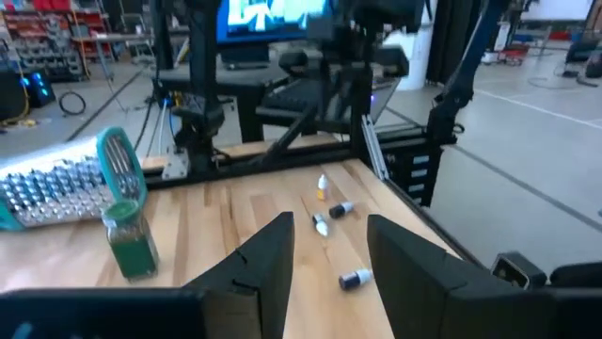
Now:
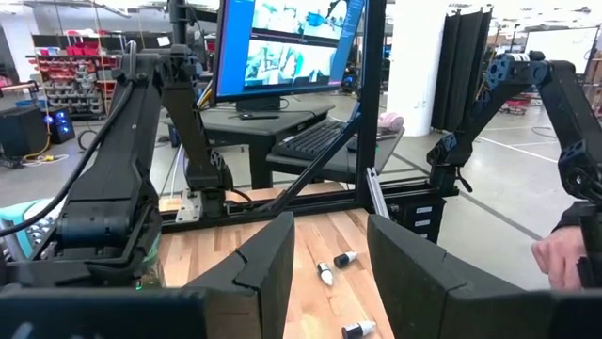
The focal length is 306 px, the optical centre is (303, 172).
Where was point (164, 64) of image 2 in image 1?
moved
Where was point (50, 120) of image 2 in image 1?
[26, 82]
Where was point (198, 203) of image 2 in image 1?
[185, 159]
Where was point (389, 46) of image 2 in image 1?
out of view
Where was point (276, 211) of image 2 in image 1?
[267, 165]
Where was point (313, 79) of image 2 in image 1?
[303, 25]
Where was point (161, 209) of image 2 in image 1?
[146, 167]
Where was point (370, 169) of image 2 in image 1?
[365, 118]
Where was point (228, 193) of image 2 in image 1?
[216, 148]
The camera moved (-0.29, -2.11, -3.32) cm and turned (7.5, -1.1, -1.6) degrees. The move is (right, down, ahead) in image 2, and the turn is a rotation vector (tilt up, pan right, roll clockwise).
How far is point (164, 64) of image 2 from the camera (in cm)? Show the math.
Match in image 1: it moved, so can't triangulate
Estimated depth ≈ 38.1 cm
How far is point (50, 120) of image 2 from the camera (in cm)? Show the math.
Match in image 1: (26, 82)
Lens distortion: small
With the camera's turn undone = (26, 82) rotated by (-7.5, 1.1, 1.6) degrees = (47, 118)
Disparity in x = 47 - 50 = -3 px, too small to triangulate
Estimated depth ≈ 378.5 cm
